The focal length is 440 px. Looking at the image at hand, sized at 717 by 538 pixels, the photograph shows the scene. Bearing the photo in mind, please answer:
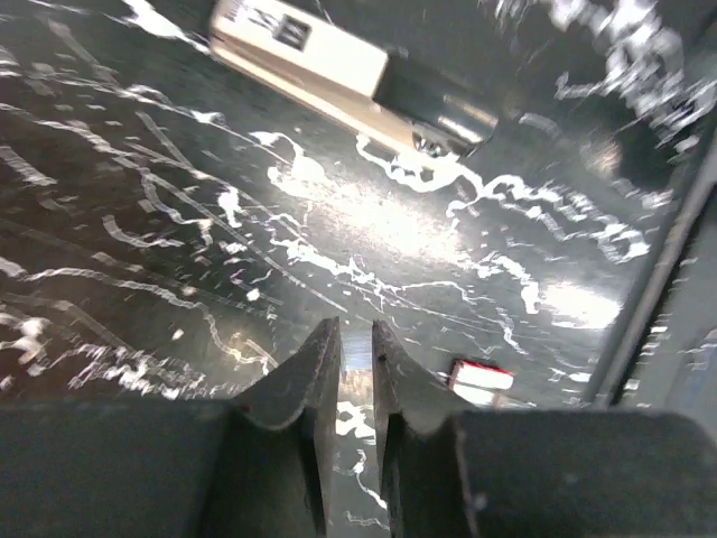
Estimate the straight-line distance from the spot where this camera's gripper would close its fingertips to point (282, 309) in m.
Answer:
0.125

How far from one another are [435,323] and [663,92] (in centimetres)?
23.3

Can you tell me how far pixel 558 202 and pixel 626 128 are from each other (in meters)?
0.074

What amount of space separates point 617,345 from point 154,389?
0.334m

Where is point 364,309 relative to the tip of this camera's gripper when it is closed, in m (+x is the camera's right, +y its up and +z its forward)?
(0.005, -0.004, 0.130)

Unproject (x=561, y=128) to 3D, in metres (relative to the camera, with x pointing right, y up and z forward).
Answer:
(0.136, 0.098, 0.292)

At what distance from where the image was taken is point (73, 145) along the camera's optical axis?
22.4 cm

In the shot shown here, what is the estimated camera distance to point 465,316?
0.980 feet

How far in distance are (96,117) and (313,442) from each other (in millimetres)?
231

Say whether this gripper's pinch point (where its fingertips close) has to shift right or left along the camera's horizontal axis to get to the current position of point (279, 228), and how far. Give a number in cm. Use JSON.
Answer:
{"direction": "left", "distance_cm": 4.5}

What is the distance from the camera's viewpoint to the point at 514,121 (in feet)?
0.927

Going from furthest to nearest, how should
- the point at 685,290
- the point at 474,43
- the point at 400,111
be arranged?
1. the point at 685,290
2. the point at 474,43
3. the point at 400,111

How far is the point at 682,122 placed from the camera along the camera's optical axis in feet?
1.039

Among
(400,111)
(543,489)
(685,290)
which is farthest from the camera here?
(685,290)

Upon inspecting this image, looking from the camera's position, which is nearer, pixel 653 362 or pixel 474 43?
pixel 474 43

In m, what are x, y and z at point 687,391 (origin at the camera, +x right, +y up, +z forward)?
(0.275, -0.100, 0.362)

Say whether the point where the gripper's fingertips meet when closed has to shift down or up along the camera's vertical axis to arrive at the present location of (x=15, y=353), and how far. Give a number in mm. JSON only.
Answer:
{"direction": "down", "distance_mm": 24}

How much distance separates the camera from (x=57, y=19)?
21.3 cm

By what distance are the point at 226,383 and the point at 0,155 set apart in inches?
6.61

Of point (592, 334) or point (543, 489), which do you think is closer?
point (543, 489)

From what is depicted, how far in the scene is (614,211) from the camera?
31.5cm

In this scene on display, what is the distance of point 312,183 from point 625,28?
0.781 ft

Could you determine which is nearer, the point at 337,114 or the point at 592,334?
the point at 337,114

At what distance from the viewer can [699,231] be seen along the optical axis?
338 millimetres

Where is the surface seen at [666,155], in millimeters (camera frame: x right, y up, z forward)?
(225, 87, 318)

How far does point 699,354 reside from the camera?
358 millimetres

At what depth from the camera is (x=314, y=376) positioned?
0.093m
